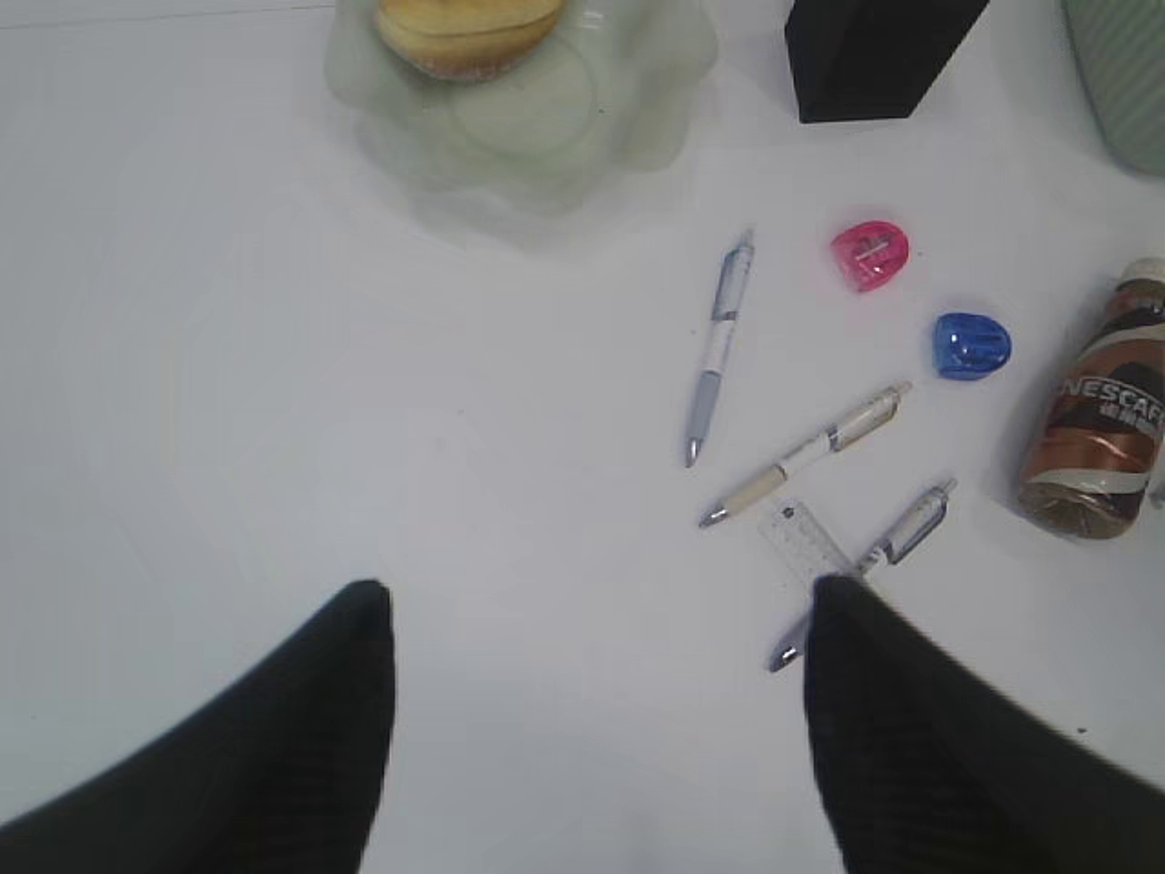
Give me the range from the camera to the pen at (738, 263). In inches, please.
Close to 20.5 in.
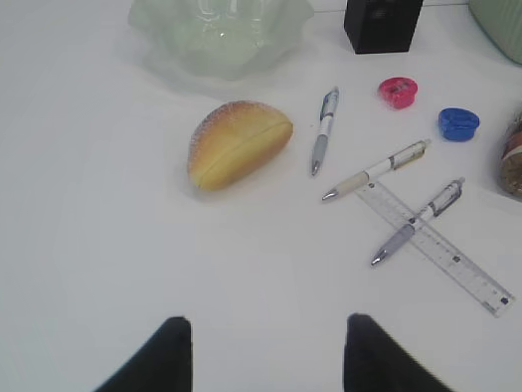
Give me the range from the camera to the ruler. In inches, please.
Close to 16.2 in.
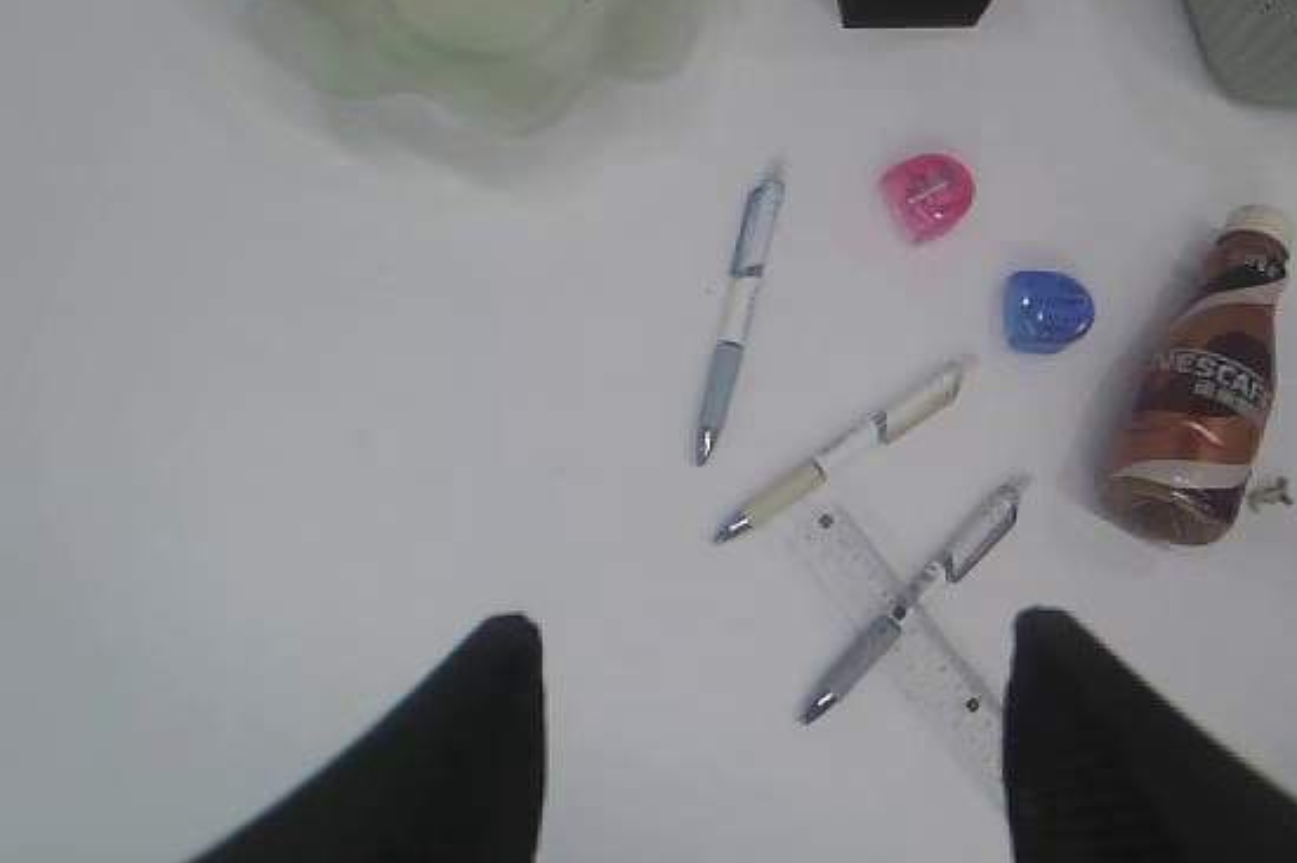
Give me the range from the camera to the ruler. In inches, please.
Close to 19.3 in.
